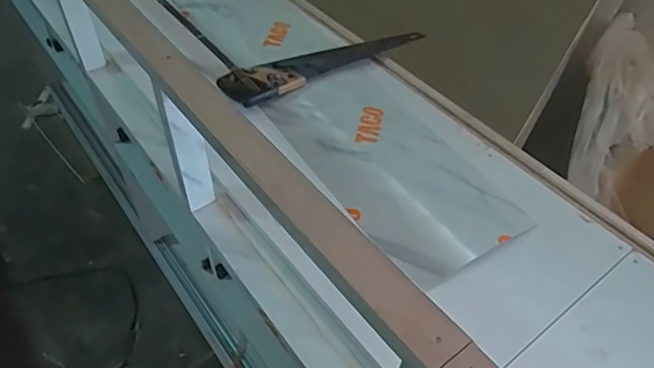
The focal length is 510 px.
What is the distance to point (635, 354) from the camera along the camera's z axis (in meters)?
0.726

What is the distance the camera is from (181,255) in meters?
1.660

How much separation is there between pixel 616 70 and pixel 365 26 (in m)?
1.024

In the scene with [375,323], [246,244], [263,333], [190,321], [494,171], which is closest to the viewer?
[375,323]

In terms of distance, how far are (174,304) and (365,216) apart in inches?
36.77

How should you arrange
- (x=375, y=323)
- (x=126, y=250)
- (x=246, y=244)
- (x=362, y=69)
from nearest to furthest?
(x=375, y=323), (x=246, y=244), (x=362, y=69), (x=126, y=250)

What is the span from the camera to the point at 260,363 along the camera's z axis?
1372mm

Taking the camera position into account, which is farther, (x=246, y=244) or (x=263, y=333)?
(x=263, y=333)

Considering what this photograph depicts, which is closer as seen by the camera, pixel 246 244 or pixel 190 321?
pixel 246 244

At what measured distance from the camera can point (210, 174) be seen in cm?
83.9

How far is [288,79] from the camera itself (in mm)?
1099

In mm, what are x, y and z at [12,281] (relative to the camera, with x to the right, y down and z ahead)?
(-1097, 340, 1753)

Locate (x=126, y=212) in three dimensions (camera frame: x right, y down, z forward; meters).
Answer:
(-0.687, 0.099, 1.726)

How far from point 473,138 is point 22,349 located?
1542mm

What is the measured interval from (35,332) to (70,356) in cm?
21.6

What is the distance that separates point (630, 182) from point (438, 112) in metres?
1.180

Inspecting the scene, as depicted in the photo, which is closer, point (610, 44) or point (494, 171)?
point (494, 171)

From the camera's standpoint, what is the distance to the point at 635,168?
1836 millimetres

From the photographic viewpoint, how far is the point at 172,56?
681mm

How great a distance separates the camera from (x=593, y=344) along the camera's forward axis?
2.401 ft

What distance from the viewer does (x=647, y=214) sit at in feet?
6.043

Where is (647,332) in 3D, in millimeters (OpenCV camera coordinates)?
(470, 217, 748)

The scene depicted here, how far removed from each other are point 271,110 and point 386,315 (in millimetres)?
709
